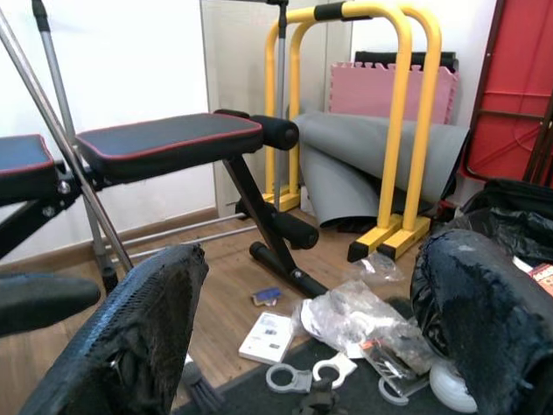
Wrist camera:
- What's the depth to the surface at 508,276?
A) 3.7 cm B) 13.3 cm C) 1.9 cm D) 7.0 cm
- D
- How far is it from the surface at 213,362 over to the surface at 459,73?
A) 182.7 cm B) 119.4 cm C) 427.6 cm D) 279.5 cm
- B
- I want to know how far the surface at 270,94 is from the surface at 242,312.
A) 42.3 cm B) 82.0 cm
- B
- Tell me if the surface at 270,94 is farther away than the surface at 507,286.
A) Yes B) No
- A
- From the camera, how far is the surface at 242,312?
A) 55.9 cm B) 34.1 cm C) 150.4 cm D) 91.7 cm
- D
